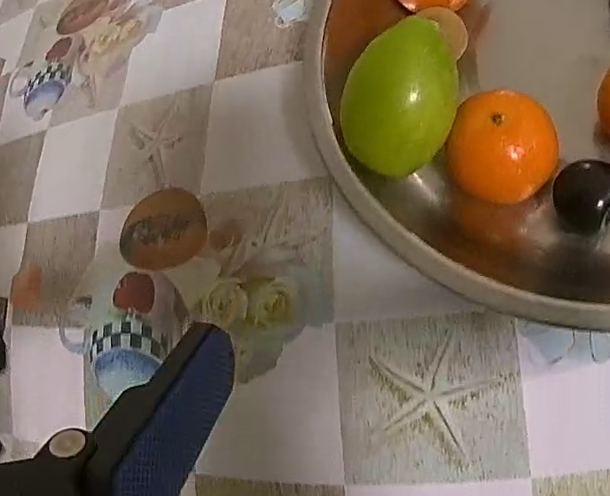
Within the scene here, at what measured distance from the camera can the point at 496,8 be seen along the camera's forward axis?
0.702 feet

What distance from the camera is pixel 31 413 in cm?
26.4

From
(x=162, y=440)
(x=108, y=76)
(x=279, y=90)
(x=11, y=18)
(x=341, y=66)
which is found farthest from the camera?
(x=11, y=18)

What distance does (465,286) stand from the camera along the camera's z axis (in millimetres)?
158

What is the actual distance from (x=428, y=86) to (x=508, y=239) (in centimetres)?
6.3

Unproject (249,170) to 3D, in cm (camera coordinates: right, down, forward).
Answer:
(-2.5, -3.4, 24.4)

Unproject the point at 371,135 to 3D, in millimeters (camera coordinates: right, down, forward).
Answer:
(21, -37, 174)

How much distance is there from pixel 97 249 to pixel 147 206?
0.125 ft

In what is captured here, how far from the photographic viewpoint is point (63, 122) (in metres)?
0.316

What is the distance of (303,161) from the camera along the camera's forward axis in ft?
0.767

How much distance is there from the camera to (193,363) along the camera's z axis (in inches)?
4.01

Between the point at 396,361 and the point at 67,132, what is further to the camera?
the point at 67,132

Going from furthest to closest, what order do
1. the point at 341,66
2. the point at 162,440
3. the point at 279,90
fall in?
1. the point at 279,90
2. the point at 341,66
3. the point at 162,440

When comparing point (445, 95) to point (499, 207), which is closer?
point (445, 95)

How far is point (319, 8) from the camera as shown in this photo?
0.700 feet

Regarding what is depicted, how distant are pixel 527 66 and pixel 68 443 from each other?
0.208 meters

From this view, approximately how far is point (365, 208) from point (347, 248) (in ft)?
0.124

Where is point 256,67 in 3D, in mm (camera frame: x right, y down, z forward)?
(-26, -87, 260)

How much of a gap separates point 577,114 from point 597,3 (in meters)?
0.059

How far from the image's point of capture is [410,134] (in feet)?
0.554

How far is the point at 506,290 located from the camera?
6.02 inches

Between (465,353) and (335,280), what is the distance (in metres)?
0.058

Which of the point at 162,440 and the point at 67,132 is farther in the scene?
the point at 67,132
